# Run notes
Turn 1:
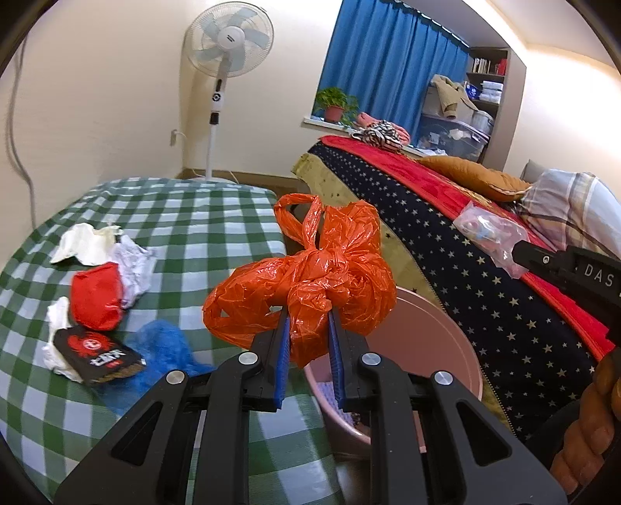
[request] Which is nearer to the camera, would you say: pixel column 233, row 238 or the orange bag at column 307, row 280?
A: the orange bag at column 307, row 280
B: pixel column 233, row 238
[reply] A
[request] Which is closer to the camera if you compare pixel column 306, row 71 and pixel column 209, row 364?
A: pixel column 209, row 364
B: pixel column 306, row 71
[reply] A
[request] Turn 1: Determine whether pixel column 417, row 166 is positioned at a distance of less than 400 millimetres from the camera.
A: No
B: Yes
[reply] A
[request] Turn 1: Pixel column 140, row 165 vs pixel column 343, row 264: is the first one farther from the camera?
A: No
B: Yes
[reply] B
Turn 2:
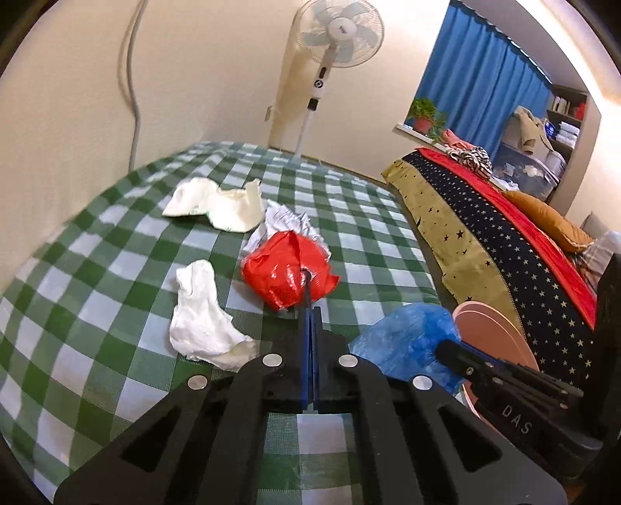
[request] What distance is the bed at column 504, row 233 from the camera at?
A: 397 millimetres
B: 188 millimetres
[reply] A
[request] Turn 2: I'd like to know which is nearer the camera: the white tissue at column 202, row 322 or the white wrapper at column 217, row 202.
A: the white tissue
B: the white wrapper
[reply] A
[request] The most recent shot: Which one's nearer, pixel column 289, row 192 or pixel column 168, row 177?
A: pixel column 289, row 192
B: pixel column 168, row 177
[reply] B
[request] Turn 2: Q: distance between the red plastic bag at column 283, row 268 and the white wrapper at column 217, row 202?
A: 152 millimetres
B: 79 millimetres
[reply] A
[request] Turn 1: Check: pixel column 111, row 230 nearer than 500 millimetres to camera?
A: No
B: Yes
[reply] B
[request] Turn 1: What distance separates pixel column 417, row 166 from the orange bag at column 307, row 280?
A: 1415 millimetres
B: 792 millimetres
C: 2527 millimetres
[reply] B
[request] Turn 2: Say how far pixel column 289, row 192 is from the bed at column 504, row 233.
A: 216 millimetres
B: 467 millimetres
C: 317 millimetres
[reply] B
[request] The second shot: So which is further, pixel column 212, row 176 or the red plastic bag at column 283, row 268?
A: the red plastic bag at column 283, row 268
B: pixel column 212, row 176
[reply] B
